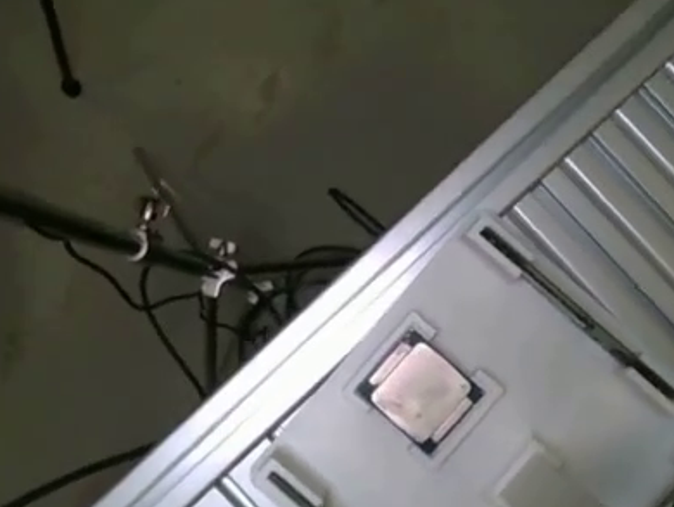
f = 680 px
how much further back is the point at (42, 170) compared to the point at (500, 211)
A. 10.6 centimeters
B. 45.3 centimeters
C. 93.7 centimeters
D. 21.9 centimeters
C.
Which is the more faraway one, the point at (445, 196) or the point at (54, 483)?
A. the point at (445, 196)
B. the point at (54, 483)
B.
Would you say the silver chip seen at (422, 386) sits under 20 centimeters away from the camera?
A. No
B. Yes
A.
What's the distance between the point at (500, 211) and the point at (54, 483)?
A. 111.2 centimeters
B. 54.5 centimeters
A.
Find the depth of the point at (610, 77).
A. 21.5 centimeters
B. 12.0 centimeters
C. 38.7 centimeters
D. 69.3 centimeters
C.
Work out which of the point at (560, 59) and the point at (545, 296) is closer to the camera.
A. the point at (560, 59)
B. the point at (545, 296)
B.
